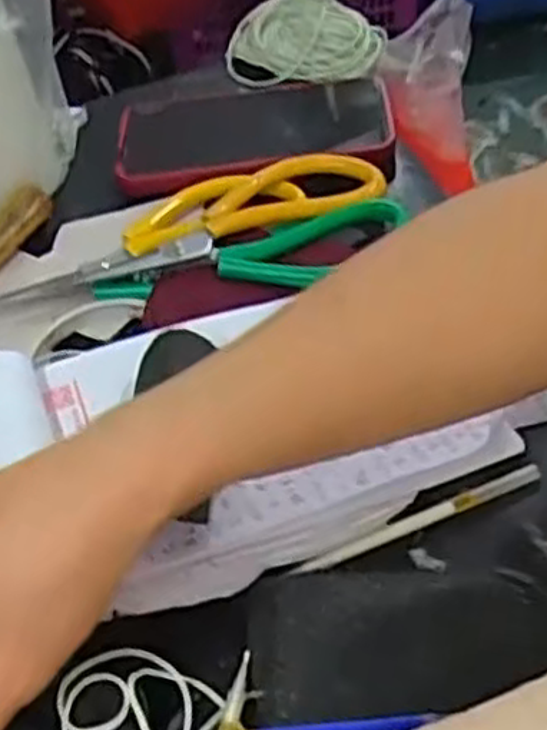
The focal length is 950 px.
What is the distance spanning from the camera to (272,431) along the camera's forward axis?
0.304 meters

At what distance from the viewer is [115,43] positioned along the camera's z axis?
174.9 cm

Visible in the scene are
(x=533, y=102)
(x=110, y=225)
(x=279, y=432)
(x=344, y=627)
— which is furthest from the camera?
(x=533, y=102)

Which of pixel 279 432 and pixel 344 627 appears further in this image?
pixel 344 627

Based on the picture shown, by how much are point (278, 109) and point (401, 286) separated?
35.4cm

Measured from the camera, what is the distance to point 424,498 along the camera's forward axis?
403 millimetres

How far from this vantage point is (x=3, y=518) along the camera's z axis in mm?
283

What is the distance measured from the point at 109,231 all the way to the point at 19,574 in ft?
1.005

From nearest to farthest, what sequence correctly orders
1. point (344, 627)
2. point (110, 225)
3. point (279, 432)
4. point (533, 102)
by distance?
point (279, 432), point (344, 627), point (110, 225), point (533, 102)

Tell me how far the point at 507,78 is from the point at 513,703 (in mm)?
1949

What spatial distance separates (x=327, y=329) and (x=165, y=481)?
0.072 meters

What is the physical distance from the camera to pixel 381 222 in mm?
525

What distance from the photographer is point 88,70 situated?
1.689m

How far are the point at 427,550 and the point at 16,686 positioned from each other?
0.173 meters

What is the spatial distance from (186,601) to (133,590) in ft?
0.072

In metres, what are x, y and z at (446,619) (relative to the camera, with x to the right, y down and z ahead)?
(0.066, 0.098, 0.359)

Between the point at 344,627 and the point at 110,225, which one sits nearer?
the point at 344,627

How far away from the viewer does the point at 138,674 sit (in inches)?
13.52

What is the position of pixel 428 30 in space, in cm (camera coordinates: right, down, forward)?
(10.2, -21.7, 63.8)

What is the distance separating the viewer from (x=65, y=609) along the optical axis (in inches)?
11.04

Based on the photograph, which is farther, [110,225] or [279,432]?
[110,225]

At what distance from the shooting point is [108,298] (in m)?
0.505

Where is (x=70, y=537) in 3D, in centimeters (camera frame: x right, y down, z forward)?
(-5.9, 5.1, 27.6)
